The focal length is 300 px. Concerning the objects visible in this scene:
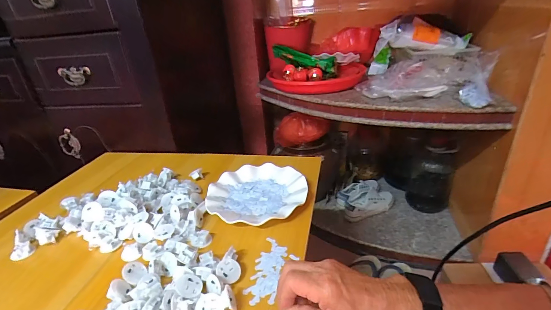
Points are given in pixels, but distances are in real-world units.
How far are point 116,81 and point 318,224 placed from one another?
2.824 ft

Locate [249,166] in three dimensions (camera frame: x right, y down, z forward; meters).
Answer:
(-0.056, 0.025, 0.637)

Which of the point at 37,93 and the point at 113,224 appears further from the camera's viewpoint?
the point at 37,93

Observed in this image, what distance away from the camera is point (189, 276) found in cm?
38.7

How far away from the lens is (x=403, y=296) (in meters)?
0.304

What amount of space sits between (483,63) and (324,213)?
77.6 cm

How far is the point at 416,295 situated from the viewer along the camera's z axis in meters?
0.304

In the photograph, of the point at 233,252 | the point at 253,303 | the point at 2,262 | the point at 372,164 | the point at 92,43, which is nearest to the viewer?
the point at 253,303

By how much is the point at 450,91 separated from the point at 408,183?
0.584 m

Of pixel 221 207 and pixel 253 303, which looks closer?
pixel 253 303

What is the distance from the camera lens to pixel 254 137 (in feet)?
4.642

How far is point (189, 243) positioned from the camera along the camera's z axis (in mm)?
479

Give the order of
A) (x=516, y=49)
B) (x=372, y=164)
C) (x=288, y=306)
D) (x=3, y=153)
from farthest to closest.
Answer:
(x=372, y=164) → (x=3, y=153) → (x=516, y=49) → (x=288, y=306)

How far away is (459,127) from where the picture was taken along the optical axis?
2.595 feet

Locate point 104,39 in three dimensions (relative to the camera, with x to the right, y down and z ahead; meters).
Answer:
(-0.395, -0.268, 0.694)

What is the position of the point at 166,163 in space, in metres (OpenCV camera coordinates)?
(-0.284, 0.022, 0.778)

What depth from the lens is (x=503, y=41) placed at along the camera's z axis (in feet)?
2.866

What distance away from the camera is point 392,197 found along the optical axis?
4.173 ft

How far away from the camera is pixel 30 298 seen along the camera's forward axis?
42.6 centimetres

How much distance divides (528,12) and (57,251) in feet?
4.066

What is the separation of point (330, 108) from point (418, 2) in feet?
2.198

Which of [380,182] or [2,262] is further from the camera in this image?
[380,182]

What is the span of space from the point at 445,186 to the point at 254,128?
816 millimetres
